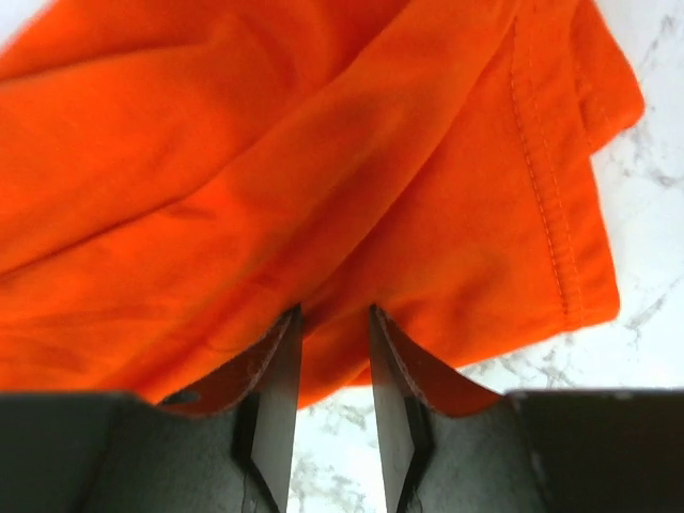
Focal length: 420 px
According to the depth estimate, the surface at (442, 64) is 12.0 centimeters from the camera.
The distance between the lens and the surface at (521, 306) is 14.4 centimeters.
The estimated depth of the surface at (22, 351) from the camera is 14.3 centimeters.
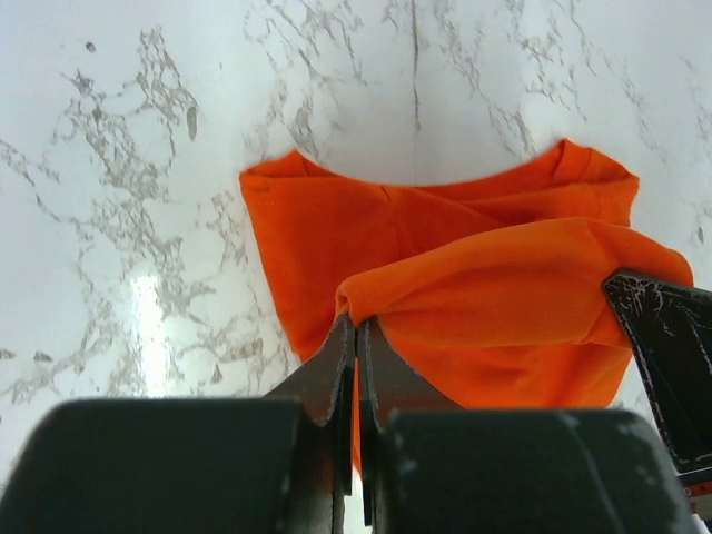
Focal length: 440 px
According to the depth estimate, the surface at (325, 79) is 26.1 centimeters from the camera.
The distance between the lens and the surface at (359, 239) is 26.4 centimeters.
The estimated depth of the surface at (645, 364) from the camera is 17.4 centimeters.
